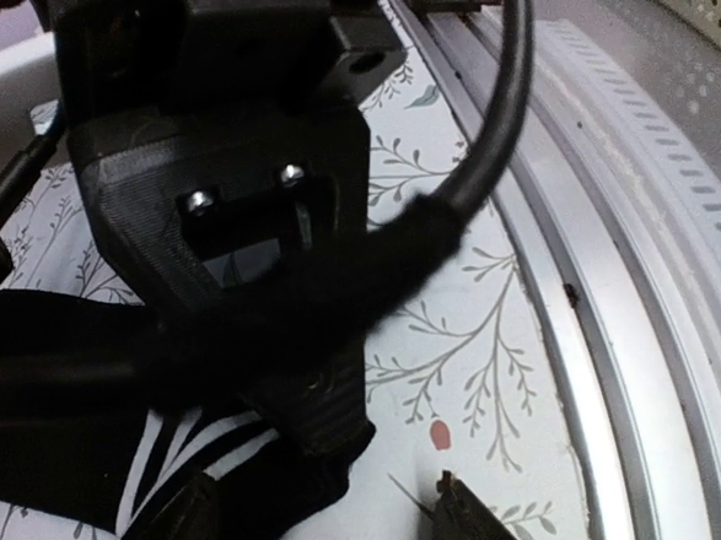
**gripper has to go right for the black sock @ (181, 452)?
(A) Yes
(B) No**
B

